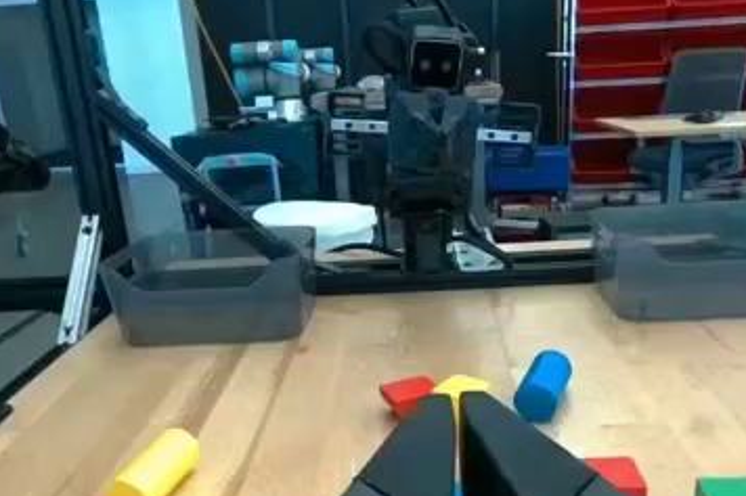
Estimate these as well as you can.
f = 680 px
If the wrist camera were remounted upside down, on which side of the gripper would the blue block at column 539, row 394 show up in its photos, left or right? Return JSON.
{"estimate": "left"}

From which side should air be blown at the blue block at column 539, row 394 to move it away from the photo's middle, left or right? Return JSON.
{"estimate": "left"}

